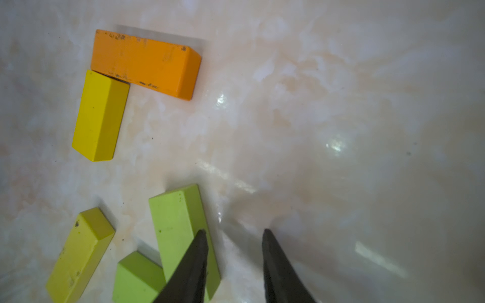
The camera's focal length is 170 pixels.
Longest visible extent of the short yellow block at (x=105, y=92) (centimetres)? Round it. 6 cm
Camera-to-green block at (x=175, y=207) range (centimetres)? Round it. 10 cm
How far is the long orange block at (x=159, y=65) from where the picture was taken (centimetres)? Round it. 10 cm
